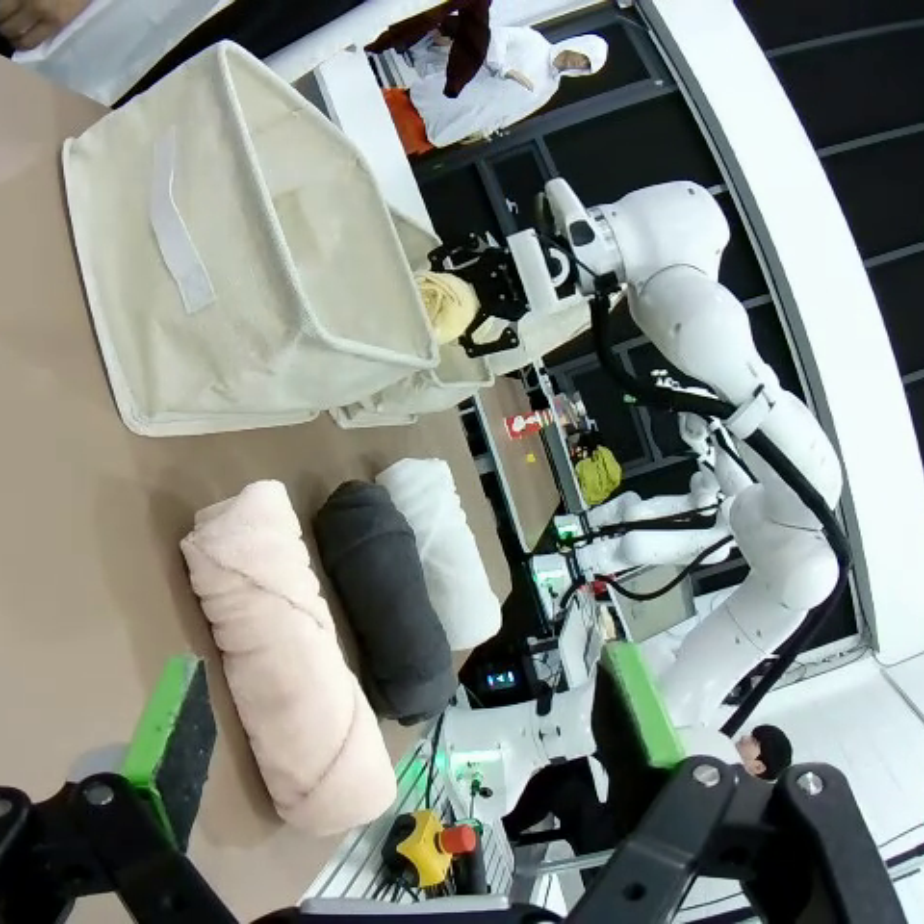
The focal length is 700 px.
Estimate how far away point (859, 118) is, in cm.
343.7
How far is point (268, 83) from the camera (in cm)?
44.5
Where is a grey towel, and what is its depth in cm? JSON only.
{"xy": [366, 539], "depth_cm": 55.2}
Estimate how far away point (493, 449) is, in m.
2.108
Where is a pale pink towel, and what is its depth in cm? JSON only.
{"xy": [310, 722], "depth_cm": 37.9}
